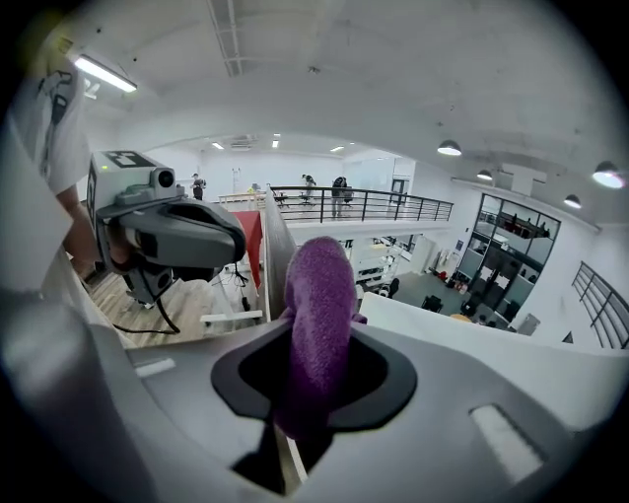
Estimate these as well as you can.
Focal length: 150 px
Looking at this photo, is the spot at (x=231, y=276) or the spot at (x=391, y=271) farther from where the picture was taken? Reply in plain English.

The spot at (x=391, y=271) is the more distant one.

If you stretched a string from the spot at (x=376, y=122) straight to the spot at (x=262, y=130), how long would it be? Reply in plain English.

Somewhere around 2.43 metres.

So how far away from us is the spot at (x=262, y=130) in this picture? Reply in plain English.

Around 2.21 metres.

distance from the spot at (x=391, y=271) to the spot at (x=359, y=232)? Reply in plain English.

Around 2.74 metres.

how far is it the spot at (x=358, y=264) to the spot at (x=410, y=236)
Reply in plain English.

~5.36 metres

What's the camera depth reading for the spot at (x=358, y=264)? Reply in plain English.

Close to 4.71 metres.

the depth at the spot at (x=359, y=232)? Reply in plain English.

Its depth is about 3.87 metres.

